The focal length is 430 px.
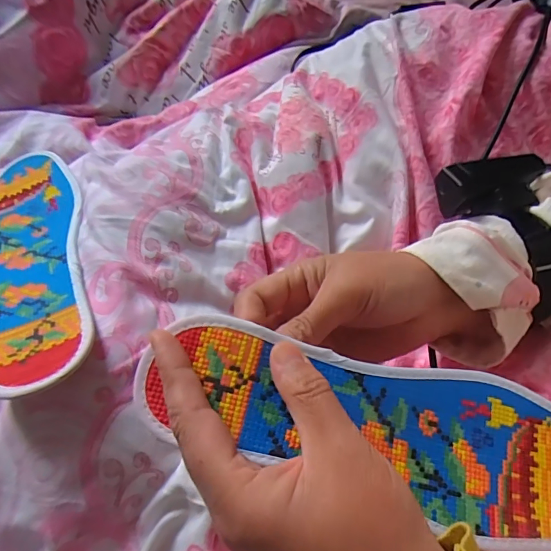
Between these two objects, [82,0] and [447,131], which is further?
[82,0]

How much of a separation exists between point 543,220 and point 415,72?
19.1 centimetres

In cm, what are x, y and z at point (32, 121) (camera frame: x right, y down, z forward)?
(-27.1, -17.0, 52.1)

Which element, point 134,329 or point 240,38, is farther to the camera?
point 240,38

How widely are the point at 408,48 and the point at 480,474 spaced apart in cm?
36.1

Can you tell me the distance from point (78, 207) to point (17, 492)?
20.0 cm

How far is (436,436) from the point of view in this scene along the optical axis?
203 mm

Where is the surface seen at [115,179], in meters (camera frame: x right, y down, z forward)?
(-0.121, -0.072, 0.345)

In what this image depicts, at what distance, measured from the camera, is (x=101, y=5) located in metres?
0.598

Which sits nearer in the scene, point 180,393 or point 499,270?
point 180,393

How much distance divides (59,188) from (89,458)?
0.223m

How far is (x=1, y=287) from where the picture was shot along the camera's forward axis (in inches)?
12.02

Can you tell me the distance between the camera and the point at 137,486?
0.251 meters

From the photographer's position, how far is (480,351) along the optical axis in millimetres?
283

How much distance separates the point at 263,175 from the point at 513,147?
0.219 m

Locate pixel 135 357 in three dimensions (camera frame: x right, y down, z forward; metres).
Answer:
(-0.084, 0.050, 0.266)

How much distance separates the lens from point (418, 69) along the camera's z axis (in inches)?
15.23

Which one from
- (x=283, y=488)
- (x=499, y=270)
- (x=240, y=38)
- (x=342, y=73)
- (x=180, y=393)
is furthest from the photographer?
(x=240, y=38)

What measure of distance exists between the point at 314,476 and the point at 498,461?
0.357 feet

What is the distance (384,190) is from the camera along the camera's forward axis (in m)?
0.366

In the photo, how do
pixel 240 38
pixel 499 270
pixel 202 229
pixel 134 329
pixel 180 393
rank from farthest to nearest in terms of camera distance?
pixel 240 38 > pixel 202 229 > pixel 134 329 > pixel 499 270 > pixel 180 393

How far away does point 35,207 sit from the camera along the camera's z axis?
36.2 centimetres

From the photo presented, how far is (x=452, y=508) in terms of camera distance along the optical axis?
18.9cm
